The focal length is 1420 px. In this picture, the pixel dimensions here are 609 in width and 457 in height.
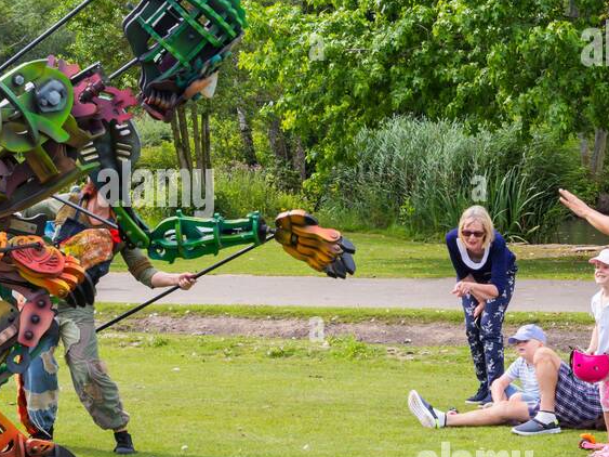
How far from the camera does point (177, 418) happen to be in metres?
11.8

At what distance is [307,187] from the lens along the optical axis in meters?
33.7

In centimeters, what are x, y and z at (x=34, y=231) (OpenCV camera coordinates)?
(-190, 2, 986)

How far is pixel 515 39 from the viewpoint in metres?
25.4

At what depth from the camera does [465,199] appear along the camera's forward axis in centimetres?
3333

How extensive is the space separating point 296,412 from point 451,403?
150 cm

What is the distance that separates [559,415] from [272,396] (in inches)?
112

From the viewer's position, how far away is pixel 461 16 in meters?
25.9

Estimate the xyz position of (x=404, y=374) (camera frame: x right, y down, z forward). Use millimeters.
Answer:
(1016, 1499, 14777)

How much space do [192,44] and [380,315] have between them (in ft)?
30.6

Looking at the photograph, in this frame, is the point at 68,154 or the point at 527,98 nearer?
the point at 68,154

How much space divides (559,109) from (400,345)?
945cm

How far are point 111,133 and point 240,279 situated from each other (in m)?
14.8

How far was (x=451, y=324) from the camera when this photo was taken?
17.8 metres

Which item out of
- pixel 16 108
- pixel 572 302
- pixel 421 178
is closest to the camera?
pixel 16 108

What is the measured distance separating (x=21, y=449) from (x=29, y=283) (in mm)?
1484

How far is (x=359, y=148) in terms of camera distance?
3620 centimetres

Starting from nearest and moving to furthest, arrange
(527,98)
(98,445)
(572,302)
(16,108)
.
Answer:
(16,108)
(98,445)
(572,302)
(527,98)

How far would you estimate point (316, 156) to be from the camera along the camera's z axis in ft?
100

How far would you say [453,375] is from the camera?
14727 millimetres

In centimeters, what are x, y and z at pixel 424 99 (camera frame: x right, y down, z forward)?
(229, -249, 2773)

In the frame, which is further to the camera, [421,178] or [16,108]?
[421,178]

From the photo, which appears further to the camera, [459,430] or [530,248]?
[530,248]
